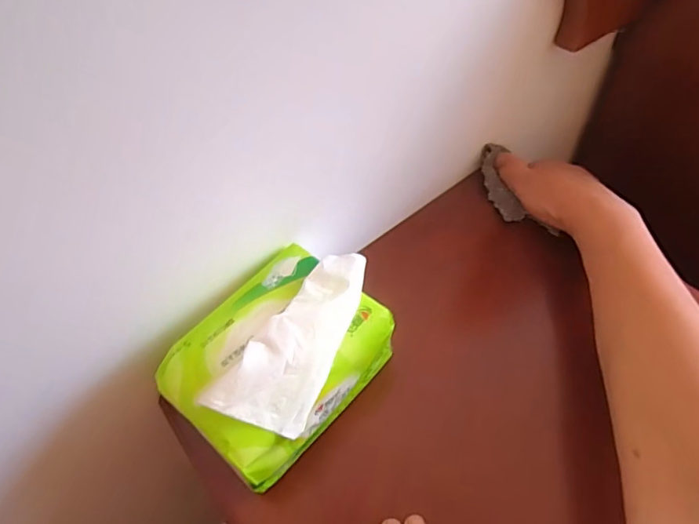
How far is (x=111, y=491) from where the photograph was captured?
20.26 inches

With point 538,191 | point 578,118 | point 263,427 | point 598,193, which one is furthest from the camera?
point 578,118

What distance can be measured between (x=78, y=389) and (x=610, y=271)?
0.443 meters

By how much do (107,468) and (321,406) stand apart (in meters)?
0.325

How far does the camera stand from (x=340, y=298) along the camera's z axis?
1.004 feet

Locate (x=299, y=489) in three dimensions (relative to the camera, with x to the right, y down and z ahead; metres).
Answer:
(-0.034, 0.152, 0.324)

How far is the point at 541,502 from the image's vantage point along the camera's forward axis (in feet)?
1.062

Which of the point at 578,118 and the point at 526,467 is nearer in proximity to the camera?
the point at 526,467

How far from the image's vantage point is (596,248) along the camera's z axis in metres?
0.346

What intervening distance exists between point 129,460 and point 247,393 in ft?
1.059

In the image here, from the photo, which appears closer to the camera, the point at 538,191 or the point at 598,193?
the point at 598,193

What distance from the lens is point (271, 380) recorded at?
0.921ft

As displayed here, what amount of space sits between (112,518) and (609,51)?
2.371ft

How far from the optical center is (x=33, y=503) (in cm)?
44.9

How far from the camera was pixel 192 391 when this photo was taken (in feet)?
0.952

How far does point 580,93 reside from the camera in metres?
0.518

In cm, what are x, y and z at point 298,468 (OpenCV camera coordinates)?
(-3.5, 14.0, 33.0)

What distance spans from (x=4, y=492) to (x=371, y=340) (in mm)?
357

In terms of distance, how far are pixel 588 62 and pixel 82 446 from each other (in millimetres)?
623

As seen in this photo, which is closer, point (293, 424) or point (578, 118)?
point (293, 424)

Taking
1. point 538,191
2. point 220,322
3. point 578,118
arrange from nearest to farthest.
point 220,322 < point 538,191 < point 578,118

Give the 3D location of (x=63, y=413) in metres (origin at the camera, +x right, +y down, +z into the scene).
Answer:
(-0.252, 0.134, 0.427)

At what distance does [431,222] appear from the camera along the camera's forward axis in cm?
44.6
